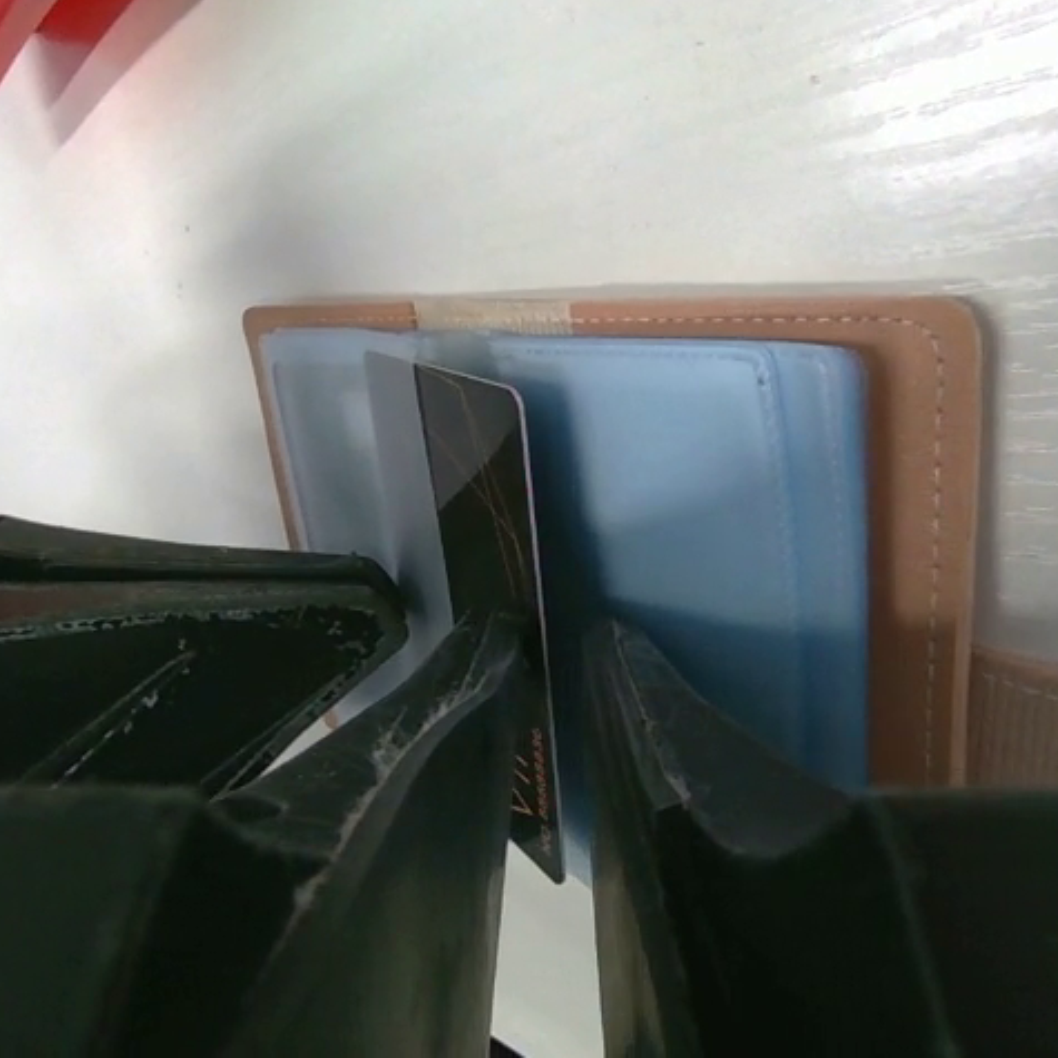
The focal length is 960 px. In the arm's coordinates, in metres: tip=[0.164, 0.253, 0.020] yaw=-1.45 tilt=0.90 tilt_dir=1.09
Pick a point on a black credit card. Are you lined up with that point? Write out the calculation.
Black credit card: at (488, 502)
Where the gripper would land, going straight down: (577, 624)
Gap right in the picture ≈ -0.017 m
Gap up in the picture ≈ 0.017 m
Picture right, in the arm's axes = (cos(yaw), sin(yaw)) = (cos(-1.45), sin(-1.45)) = (0.121, -0.993)
Picture up, in the arm's axes = (-sin(yaw), cos(yaw)) = (0.993, 0.121)
Move = gap right × picture right + gap up × picture up = -0.017 × (0.121, -0.993) + 0.017 × (0.993, 0.121) = (0.015, 0.019) m
Goal = tip + move = (0.164, 0.253) + (0.015, 0.019) = (0.179, 0.272) m
Distance to move = √(0.015² + 0.019²) = 0.024 m
Lined up (within 0.02 m)? 0.024 ≥ 0.02, so no
